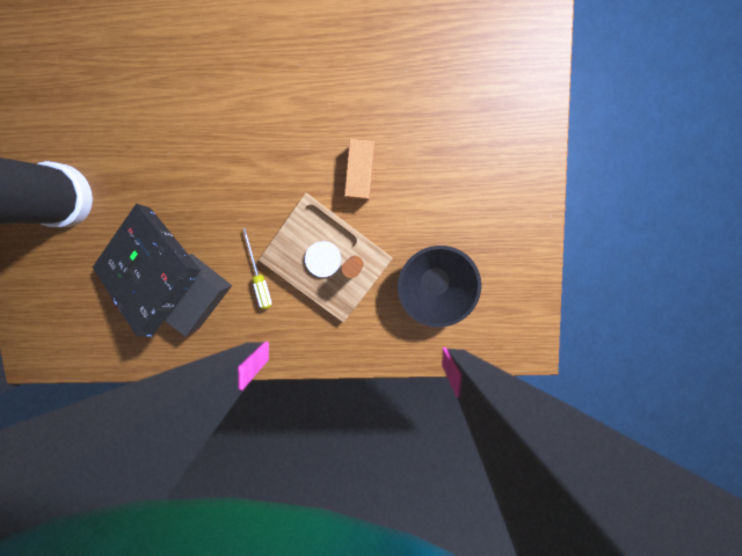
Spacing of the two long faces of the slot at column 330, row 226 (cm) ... 2.0
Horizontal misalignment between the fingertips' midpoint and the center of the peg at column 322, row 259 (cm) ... 7.4
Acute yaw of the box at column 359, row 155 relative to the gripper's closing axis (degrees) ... 85
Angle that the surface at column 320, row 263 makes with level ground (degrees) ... 0
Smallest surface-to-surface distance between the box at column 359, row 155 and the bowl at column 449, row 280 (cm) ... 9.5
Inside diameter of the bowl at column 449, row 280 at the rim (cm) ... 10.0
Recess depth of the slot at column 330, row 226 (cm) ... 1.1
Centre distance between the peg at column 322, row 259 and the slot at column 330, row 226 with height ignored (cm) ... 4.6
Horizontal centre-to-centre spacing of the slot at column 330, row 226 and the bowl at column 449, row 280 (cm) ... 16.6
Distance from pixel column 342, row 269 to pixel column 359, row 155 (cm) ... 15.0
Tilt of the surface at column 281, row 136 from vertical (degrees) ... 90
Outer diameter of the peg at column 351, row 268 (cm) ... 2.3
